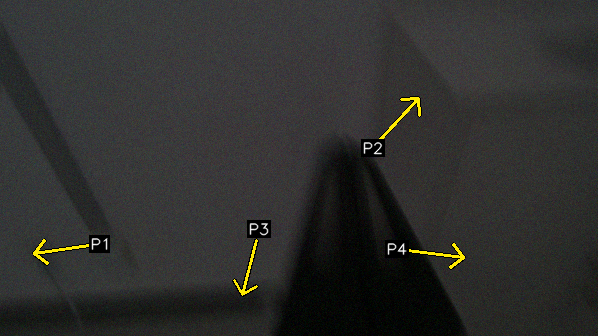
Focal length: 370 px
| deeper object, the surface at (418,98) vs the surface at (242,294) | the surface at (242,294) |
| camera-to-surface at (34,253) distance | 0.684 m |
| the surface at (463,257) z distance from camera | 0.393 m |
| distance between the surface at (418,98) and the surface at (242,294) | 0.595 m |
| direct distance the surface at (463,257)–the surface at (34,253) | 0.731 m |
